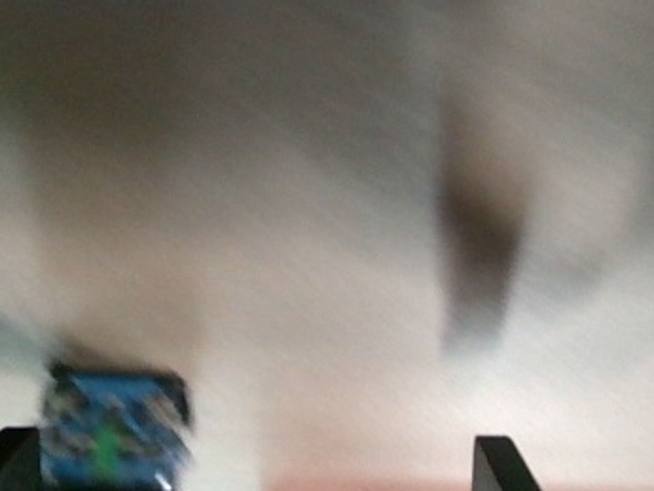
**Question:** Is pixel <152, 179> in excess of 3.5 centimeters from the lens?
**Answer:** yes

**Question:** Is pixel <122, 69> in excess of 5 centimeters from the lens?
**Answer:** yes

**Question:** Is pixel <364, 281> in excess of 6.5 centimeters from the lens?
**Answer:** yes

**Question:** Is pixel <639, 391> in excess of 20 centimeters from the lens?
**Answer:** no

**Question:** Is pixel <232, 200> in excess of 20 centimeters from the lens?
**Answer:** no

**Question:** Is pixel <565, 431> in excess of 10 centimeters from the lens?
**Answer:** yes

